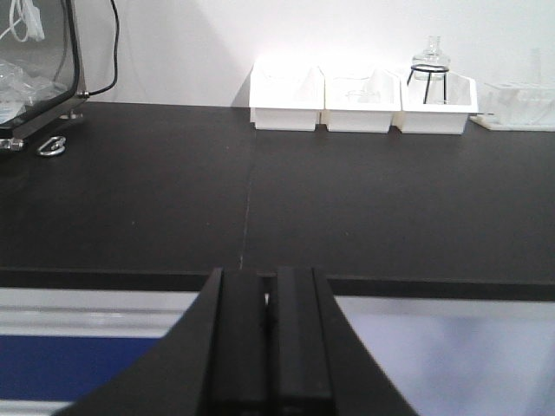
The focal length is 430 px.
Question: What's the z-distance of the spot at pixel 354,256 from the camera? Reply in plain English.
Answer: The spot at pixel 354,256 sits about 0.468 metres away.

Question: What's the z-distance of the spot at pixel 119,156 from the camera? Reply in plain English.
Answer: The spot at pixel 119,156 sits about 0.735 metres away.

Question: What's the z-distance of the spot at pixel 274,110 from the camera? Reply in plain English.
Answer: The spot at pixel 274,110 sits about 0.888 metres away.

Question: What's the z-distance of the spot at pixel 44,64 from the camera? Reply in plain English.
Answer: The spot at pixel 44,64 sits about 0.856 metres away.

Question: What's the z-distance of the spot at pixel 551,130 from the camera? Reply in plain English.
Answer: The spot at pixel 551,130 sits about 0.956 metres away.

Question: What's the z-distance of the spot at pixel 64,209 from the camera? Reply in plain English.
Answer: The spot at pixel 64,209 sits about 0.552 metres away.

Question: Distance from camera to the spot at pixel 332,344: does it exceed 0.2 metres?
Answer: nope

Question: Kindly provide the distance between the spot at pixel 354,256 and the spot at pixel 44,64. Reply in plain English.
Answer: About 0.733 metres, straight-line.

